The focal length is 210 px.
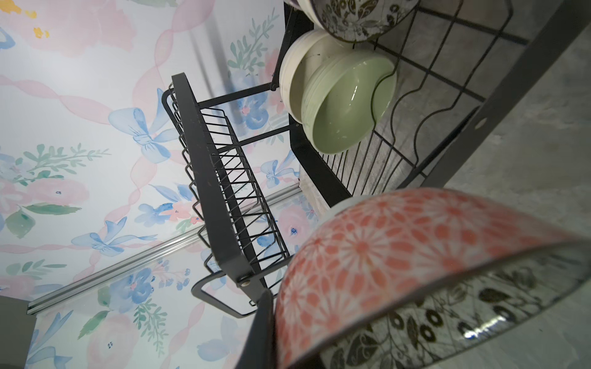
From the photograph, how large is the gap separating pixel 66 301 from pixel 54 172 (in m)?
0.49

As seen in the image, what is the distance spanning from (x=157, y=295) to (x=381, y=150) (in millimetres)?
746

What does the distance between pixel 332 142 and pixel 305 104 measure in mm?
62

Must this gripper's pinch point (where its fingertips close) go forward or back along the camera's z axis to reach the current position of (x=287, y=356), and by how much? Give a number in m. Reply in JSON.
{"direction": "back", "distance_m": 0.039}

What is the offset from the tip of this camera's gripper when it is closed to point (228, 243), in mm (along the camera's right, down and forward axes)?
(-36, -14, 42)

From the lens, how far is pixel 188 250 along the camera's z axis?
2.394 feet

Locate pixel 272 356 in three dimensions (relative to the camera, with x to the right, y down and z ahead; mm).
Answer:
(-3, 47, 61)

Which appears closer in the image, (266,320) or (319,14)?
(266,320)

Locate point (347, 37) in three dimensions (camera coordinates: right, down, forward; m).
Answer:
(0.058, -0.123, 0.186)

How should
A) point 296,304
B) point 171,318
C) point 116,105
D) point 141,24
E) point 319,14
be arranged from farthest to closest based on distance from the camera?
point 171,318 → point 116,105 → point 141,24 → point 319,14 → point 296,304

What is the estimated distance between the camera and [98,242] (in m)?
0.60

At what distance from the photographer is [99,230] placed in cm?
56.4

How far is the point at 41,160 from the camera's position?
38.9 cm

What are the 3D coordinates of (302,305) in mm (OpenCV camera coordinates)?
(6, 35, 65)

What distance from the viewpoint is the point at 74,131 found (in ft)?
1.24

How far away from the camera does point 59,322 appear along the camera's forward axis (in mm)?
624

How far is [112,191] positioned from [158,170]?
0.12 meters

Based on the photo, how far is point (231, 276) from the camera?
0.517ft

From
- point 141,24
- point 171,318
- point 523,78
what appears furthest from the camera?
point 171,318

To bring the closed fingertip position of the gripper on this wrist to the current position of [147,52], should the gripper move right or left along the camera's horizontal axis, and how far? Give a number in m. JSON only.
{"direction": "left", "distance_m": 0.223}

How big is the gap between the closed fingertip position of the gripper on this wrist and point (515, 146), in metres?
0.23

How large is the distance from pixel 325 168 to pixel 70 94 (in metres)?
0.46

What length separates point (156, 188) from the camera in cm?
54.6

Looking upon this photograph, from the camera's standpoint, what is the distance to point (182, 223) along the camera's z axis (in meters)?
0.69

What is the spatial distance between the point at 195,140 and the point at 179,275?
637mm

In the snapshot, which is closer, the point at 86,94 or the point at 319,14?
the point at 319,14

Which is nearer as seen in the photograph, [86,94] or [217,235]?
[217,235]
